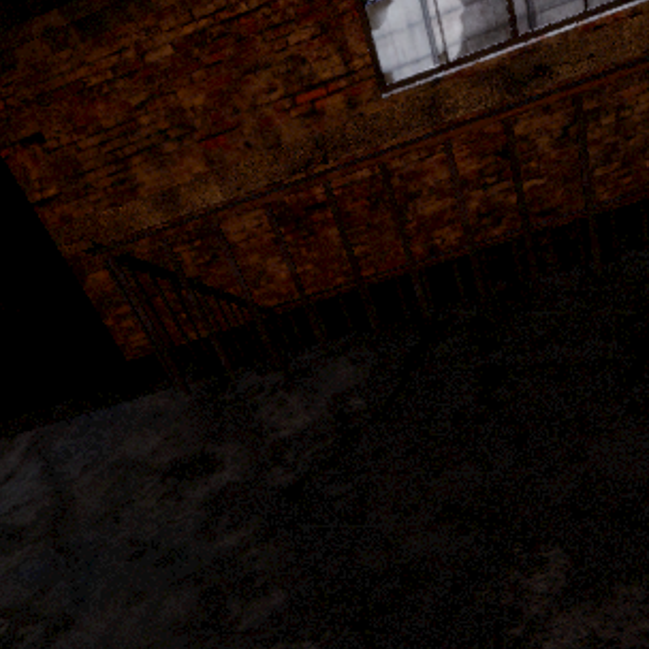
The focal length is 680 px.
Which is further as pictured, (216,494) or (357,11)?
(357,11)

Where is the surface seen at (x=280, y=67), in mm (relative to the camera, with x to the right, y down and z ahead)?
(-407, -2304, 6662)

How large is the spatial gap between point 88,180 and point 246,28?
2161 millimetres

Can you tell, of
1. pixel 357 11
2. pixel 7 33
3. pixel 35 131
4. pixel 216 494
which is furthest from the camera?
pixel 35 131

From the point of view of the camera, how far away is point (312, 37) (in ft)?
21.5

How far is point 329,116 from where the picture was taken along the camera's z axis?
6.86m

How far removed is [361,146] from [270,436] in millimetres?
4688

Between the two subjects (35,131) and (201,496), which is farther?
(35,131)

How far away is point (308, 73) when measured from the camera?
263 inches

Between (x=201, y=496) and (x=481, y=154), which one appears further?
(x=481, y=154)

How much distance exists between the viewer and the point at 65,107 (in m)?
6.84

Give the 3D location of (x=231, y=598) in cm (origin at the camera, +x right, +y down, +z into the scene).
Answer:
(-31, 92, 217)

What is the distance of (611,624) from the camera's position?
65.7 inches

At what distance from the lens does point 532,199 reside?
285 inches

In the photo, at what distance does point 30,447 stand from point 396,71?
2082cm

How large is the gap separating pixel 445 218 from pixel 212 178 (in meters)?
2.42

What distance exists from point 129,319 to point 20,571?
5.46m

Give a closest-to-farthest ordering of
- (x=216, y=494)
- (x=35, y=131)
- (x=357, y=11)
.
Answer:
(x=216, y=494)
(x=357, y=11)
(x=35, y=131)

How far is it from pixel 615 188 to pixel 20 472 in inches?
246

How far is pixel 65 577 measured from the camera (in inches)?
100

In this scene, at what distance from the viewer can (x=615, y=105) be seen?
268 inches

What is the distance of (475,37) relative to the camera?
71.6ft

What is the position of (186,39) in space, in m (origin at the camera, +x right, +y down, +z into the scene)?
(-1.24, -2.50, 6.56)
